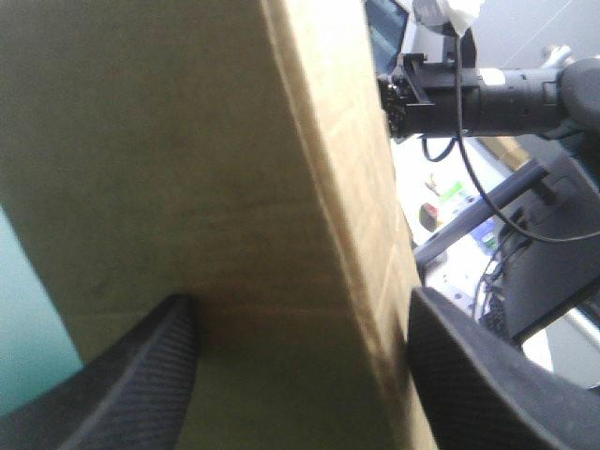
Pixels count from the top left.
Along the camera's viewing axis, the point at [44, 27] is 100 millimetres out.
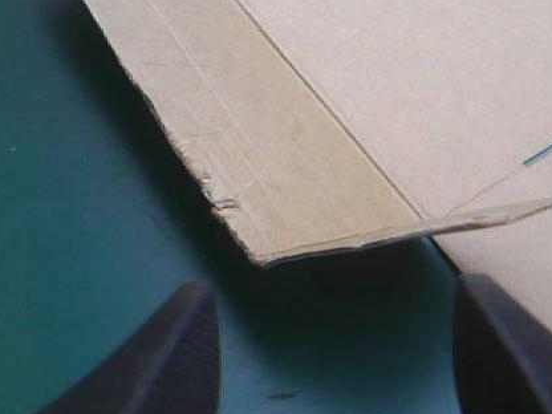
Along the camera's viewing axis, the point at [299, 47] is 332 millimetres out.
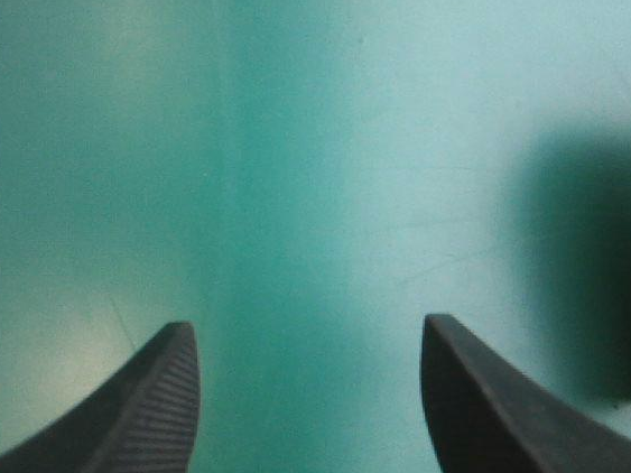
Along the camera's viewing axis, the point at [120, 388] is 90 millimetres out.
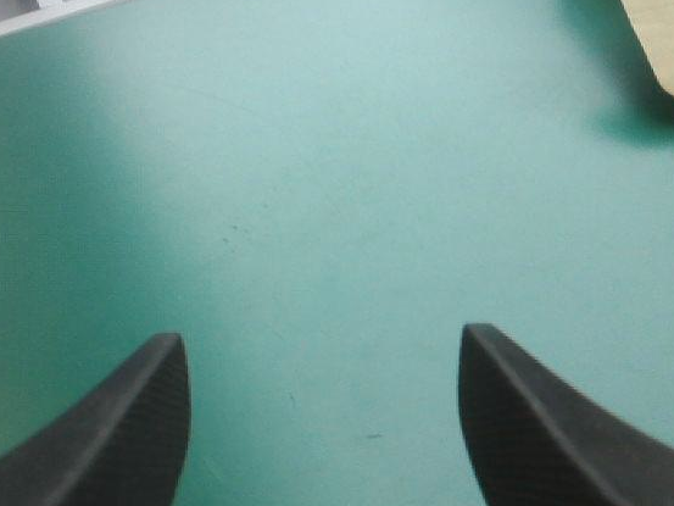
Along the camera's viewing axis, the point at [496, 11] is 619 millimetres out.
